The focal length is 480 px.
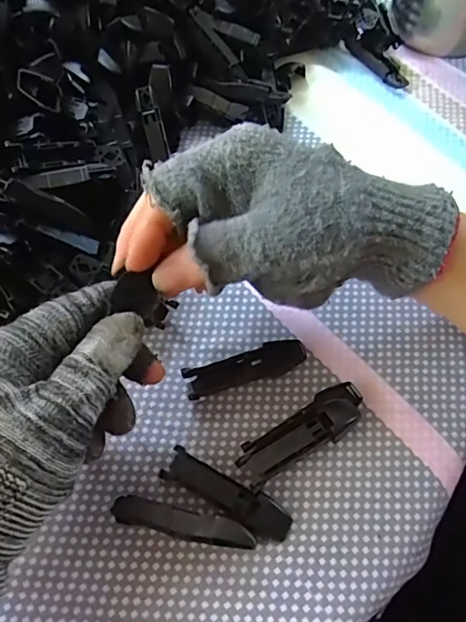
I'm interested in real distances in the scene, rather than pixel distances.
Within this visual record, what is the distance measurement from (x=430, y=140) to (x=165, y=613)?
0.347m

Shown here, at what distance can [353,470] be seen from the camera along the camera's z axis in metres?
0.253

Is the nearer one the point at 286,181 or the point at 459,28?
the point at 286,181

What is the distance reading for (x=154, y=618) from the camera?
0.223 m

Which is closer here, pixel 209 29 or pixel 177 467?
pixel 177 467

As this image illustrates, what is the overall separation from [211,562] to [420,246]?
178mm

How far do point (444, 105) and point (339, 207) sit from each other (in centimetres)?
24.5

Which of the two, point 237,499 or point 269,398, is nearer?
point 237,499

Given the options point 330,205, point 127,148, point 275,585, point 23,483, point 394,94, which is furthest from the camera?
point 394,94

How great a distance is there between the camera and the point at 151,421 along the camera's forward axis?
262mm

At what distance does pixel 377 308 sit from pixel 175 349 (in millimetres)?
125

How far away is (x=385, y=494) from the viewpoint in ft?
0.815

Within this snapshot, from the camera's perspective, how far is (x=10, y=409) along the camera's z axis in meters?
0.170

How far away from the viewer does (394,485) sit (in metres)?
0.250

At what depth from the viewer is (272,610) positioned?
0.225m

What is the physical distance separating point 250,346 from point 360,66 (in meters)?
0.259

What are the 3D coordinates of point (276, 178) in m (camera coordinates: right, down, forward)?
(0.018, -0.054, 0.197)

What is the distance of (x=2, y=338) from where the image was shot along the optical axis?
185mm

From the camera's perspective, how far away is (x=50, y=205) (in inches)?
10.58

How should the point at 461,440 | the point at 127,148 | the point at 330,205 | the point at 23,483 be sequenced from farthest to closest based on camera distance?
the point at 127,148 → the point at 461,440 → the point at 330,205 → the point at 23,483

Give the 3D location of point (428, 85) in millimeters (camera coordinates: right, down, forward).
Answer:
(155, -179, 383)

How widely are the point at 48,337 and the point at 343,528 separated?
0.556 ft

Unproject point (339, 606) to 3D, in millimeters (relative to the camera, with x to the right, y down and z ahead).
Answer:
(50, 139, 226)
